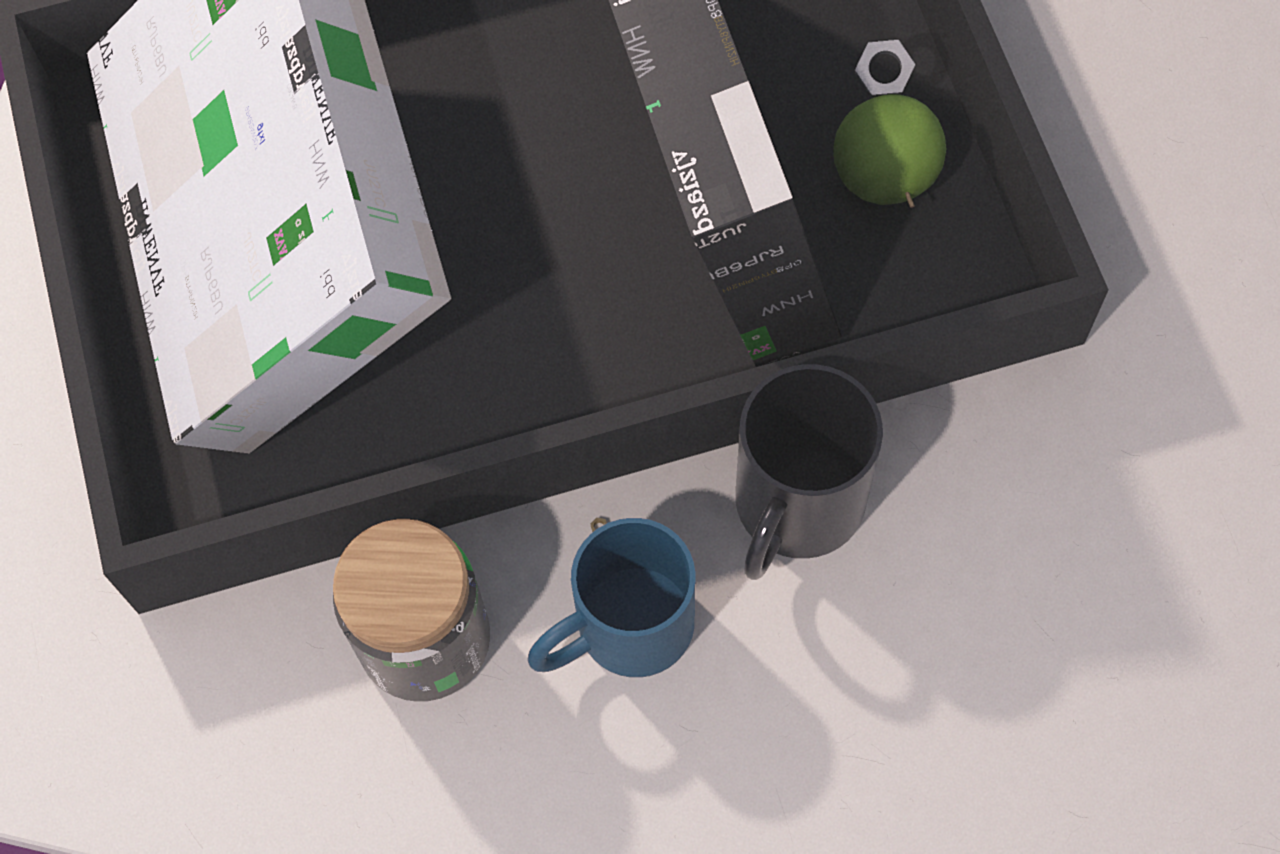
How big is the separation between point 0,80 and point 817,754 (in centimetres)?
138.5

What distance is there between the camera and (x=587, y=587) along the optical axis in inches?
44.11

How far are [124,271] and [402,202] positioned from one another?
0.244 metres

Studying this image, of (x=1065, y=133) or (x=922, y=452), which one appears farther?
(x=1065, y=133)

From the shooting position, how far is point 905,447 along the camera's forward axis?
117.4cm

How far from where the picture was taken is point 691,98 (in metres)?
1.036

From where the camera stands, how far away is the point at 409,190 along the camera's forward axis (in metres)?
1.095

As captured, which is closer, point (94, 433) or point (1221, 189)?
point (94, 433)

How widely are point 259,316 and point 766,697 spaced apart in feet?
1.196

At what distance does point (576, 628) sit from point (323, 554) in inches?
7.00

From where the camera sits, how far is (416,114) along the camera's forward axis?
4.166ft

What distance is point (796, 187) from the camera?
4.075ft

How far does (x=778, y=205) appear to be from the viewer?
1.005m

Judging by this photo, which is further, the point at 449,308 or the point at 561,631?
the point at 449,308

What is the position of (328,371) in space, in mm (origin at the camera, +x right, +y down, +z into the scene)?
(-180, -32, 1110)

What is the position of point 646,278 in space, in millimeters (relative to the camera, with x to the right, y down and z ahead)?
(4, -94, 1219)

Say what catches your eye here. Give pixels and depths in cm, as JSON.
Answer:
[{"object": "box", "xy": [262, 205], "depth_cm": 110.6}]

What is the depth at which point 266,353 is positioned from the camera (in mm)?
1088
